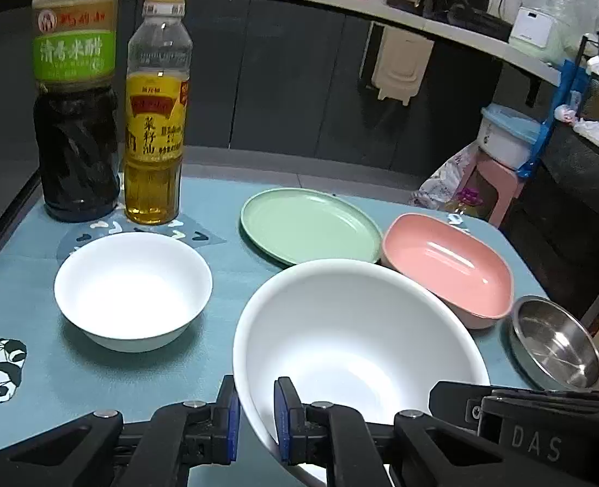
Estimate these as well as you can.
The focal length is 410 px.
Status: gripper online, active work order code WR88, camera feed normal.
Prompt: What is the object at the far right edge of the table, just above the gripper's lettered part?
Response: It is a shiny metal bowl.

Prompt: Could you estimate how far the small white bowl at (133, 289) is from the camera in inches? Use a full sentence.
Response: The camera is separated from the small white bowl at (133, 289) by 11.4 inches.

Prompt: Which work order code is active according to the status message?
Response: WR88

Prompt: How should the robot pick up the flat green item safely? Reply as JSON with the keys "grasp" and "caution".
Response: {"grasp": "pinch it gently by the rim", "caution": "keep it level and avoid bumping the dishes beside it"}

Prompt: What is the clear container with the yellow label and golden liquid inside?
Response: It is a bottle of cooking oil.

